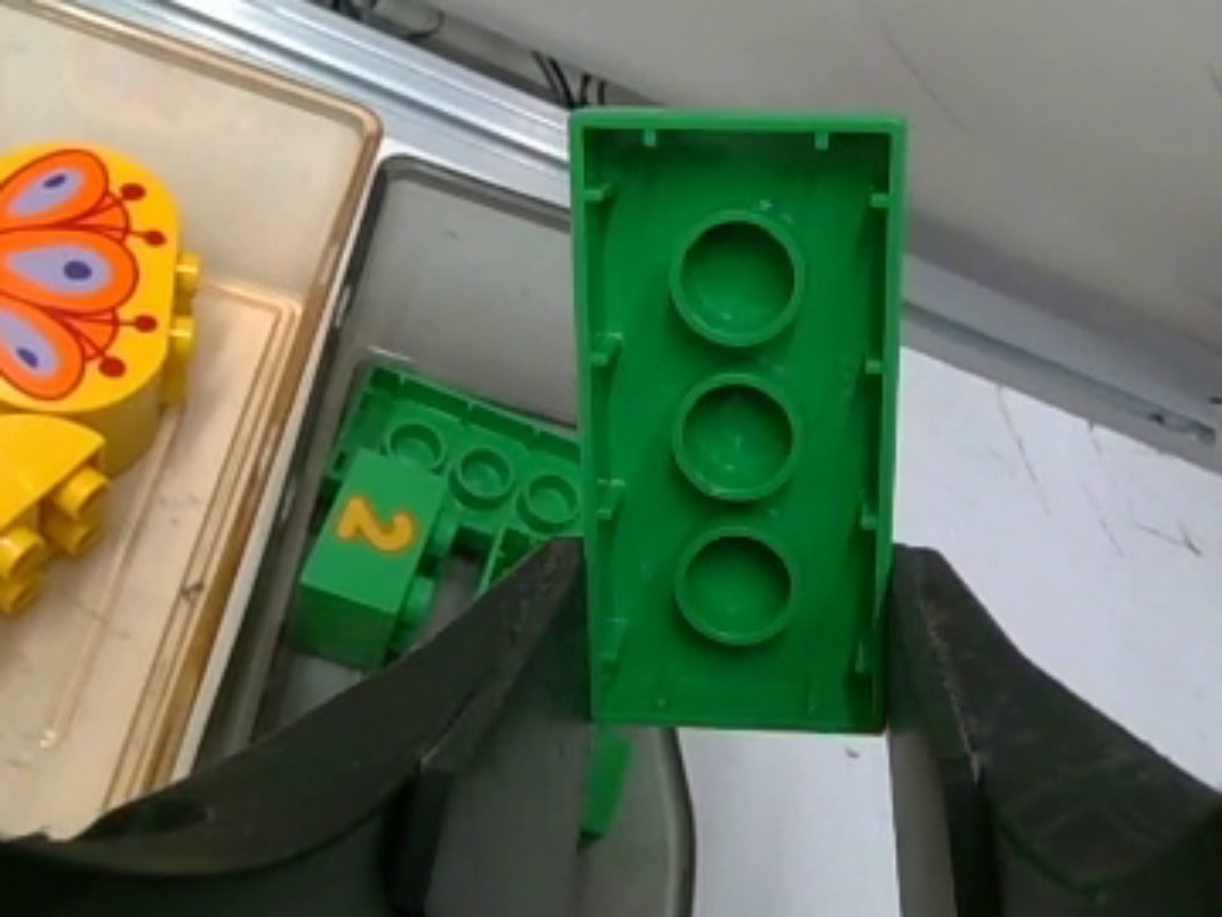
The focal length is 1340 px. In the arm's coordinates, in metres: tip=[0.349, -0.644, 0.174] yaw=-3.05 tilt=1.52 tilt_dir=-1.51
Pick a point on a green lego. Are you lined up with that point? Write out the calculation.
Green lego: at (734, 236)
Going straight down, the gripper lands at: (741, 577)
Gap right in the picture ~ -0.014 m
Gap up in the picture ~ 0.019 m
Picture right, in the arm's axes = (cos(yaw), sin(yaw)) = (cos(-3.05), sin(-3.05)) = (-0.996, -0.091)
Picture up, in the arm's axes = (-sin(yaw), cos(yaw)) = (0.091, -0.996)
Move = gap right * picture right + gap up * picture up = -0.014 * (-0.996, -0.091) + 0.019 * (0.091, -0.996) = (0.016, -0.018) m
Target = tip + move = (0.349, -0.644) + (0.016, -0.018) = (0.365, -0.662) m
Distance to move = sqrt(0.016**2 + (-0.018)**2) = 0.024 m
Lined up (within 0.02 m)? 0.024 >= 0.02, so no
